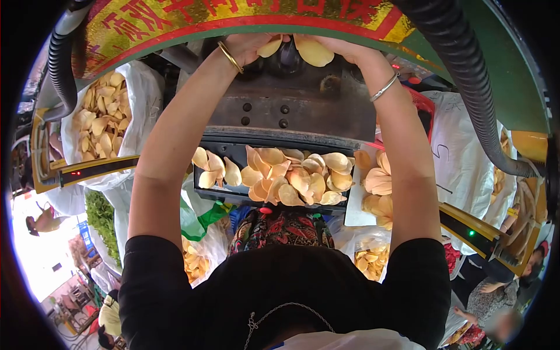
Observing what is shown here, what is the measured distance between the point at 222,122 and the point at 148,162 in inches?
9.16

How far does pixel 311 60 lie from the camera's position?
0.25 metres

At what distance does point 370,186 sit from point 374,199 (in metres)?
0.06

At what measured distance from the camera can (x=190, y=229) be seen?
66.7 cm

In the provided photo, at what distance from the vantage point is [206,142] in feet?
1.70

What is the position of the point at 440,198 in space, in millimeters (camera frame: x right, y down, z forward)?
(459, 57, 382)

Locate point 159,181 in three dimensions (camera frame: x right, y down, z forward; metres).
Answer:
(-0.161, 0.003, 0.189)

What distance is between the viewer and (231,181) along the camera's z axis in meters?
0.55

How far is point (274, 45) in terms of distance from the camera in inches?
8.72

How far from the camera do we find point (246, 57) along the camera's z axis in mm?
212

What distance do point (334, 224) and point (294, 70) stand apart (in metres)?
0.74

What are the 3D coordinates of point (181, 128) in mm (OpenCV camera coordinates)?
(-130, -63, 194)

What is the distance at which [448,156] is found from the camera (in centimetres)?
34.3

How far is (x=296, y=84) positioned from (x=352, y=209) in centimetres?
45.2

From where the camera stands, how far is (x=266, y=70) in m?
0.29

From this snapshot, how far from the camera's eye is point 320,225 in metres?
0.57
